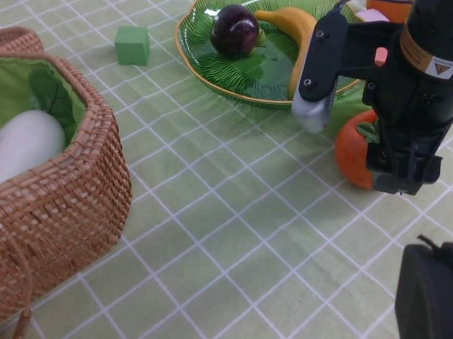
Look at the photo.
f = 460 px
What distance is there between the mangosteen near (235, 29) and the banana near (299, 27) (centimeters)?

8.2

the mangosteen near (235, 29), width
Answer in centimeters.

6.6

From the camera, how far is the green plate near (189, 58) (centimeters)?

59.1

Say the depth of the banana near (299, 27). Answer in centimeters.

59.1

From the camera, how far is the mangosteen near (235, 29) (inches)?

22.8

